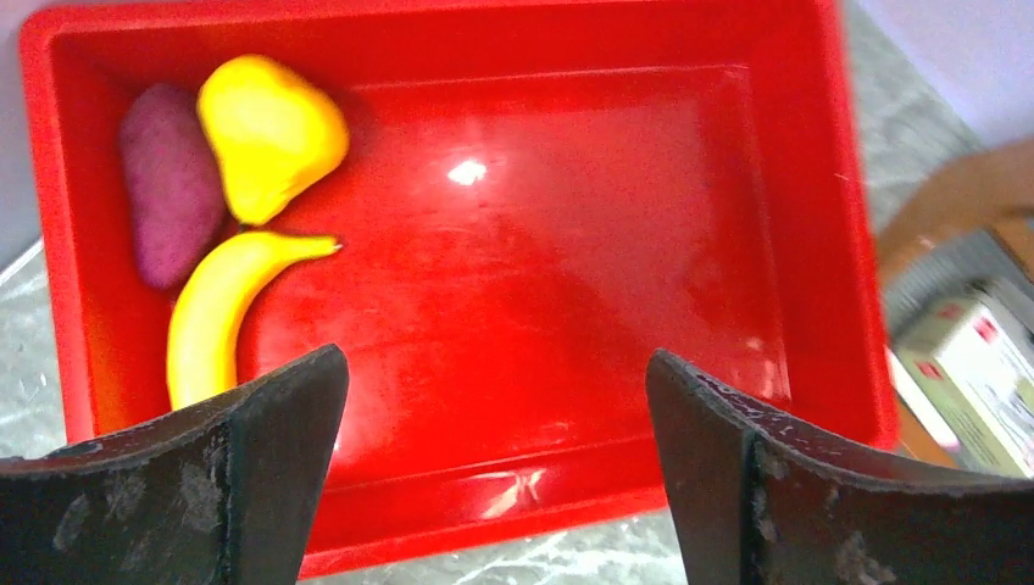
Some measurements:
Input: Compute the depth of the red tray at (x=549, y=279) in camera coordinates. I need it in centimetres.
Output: approx. 35.5 cm
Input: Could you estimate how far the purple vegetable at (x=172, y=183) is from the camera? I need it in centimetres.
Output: approx. 28.4 cm
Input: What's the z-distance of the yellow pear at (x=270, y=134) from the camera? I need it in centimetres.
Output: approx. 27.2 cm
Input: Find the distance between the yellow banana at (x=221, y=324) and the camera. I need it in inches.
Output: approx. 11.7 in
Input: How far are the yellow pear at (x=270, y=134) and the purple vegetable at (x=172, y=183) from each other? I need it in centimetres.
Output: approx. 6.4 cm
